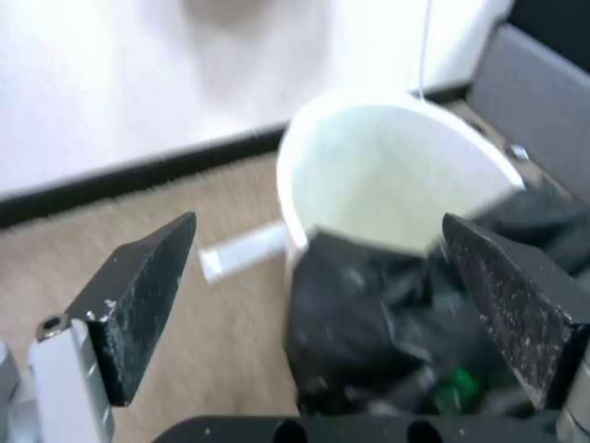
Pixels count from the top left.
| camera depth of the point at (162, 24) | 0.472 meters. |
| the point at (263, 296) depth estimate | 0.518 meters. |
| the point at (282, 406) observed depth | 0.434 meters. |
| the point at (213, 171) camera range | 0.662 meters. |
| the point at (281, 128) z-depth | 0.691 meters. |
